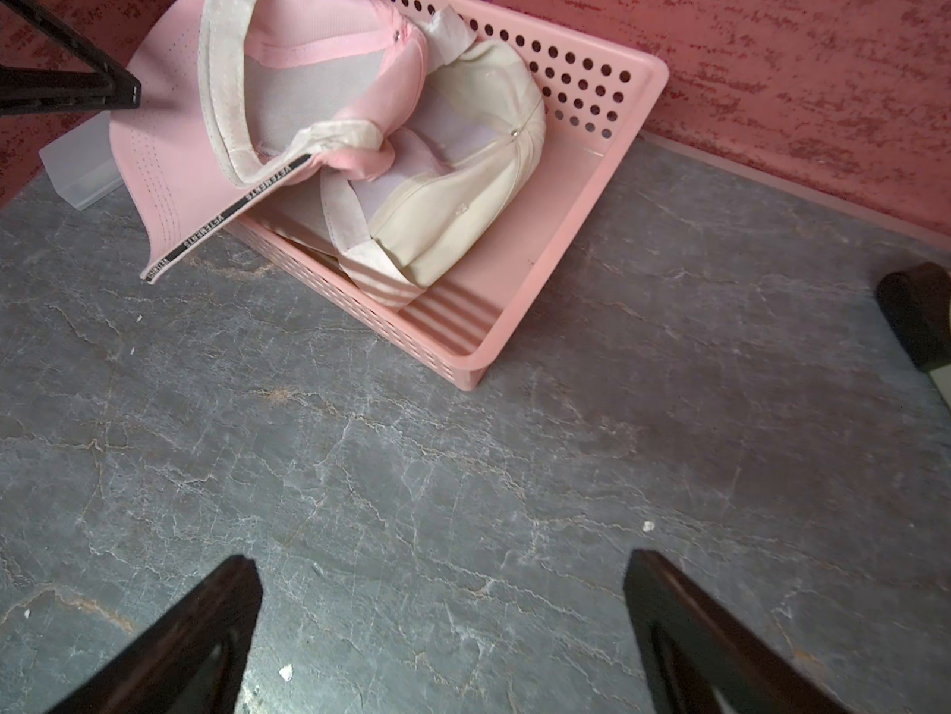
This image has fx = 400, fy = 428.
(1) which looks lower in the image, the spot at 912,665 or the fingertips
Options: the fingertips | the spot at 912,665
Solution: the spot at 912,665
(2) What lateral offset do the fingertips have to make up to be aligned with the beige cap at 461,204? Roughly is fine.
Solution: 14 millimeters right
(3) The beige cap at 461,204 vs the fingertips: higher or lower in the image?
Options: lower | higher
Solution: higher
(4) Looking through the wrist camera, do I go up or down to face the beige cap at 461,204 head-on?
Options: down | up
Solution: up
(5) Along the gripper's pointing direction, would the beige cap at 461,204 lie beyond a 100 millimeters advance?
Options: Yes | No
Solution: Yes
